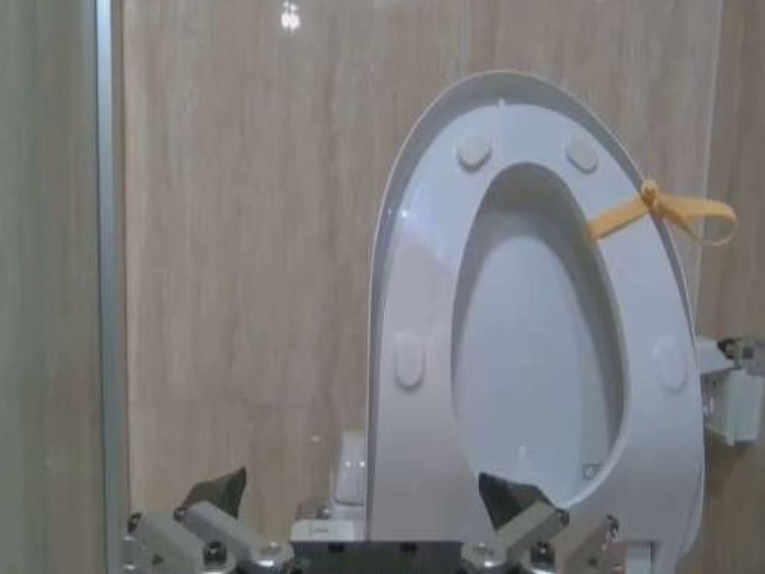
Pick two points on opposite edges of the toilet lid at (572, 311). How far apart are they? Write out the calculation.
Actual span ≈ 34.6 cm
Edges: (371, 306), (690, 314)
Apparent span = √((690 - 371)² + (314 - 306)²) = 319 px
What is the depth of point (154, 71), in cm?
81.6
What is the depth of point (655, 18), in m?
0.84
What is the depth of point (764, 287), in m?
0.76
